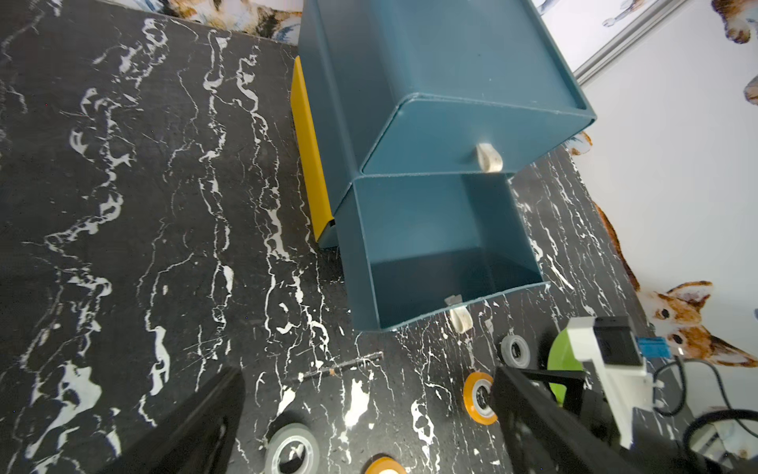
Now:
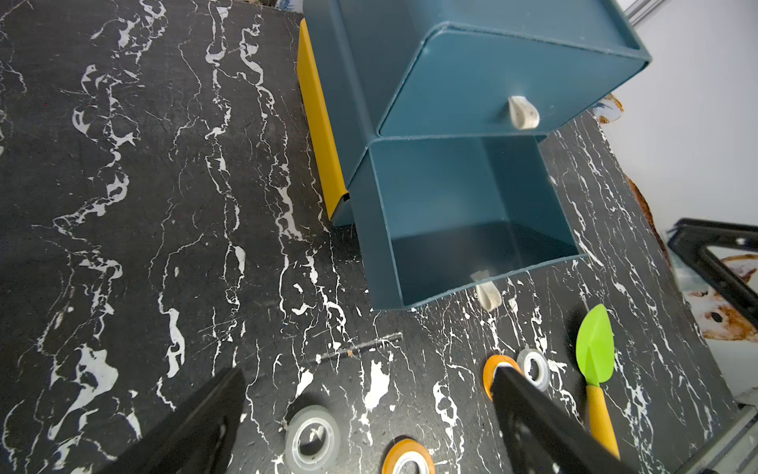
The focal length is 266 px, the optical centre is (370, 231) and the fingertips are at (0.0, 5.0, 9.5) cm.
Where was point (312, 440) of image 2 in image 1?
[291, 458]
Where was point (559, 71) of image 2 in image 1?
[517, 126]
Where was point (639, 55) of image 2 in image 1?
[585, 114]
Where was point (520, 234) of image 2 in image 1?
[493, 261]
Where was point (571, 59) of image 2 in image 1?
[525, 118]
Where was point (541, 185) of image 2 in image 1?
[510, 217]
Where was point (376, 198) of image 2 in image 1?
[358, 229]
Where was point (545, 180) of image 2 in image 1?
[514, 213]
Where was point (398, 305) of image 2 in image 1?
[376, 328]
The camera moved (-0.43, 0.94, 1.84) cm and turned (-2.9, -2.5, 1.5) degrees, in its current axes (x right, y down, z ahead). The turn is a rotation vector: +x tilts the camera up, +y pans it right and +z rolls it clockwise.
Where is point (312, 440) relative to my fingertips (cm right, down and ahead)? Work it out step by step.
Same point in image 1: (291, 458)
Lens distortion: small
With the camera's turn undone = (291, 458) rotated by (2.9, 2.5, -1.5) degrees = (312, 435)
Shift in y = 435 − 440 = -5 px, too small to triangulate
Depth by eye ≈ 23.9 cm
Right of the camera ≈ -5.3 cm
Down from the camera ≈ 17.6 cm
Offset = (right, down, depth) − fingertips = (-5.3, 17.6, 23.9) − (0.0, 5.0, 9.5) = (-5.3, 12.6, 14.4) cm
Between the fingers? no
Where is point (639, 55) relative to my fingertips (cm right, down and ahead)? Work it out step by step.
Same point in image 1: (585, 114)
Lens distortion: small
With the camera's turn undone = (585, 114) rotated by (2.9, 2.5, -1.5) degrees = (607, 87)
Shift in x = 607 − 639 = -32 px
Pixels from centre = 607 − 370 = 237 px
Depth = (focal length × move right − pixels from centre × move ahead) ÷ shift = (266 × (-0.43) − 237 × 1.84) ÷ (-32) = (-114.38 − 436.08) ÷ (-32) = -550.46 ÷ (-32) = 17.2 cm
Right of the camera ≈ 17.5 cm
Down from the camera ≈ -10.7 cm
Offset = (right, down, depth) − fingertips = (17.5, -10.7, 17.2) − (0.0, 5.0, 9.5) = (17.5, -15.7, 7.7) cm
Between the fingers? no
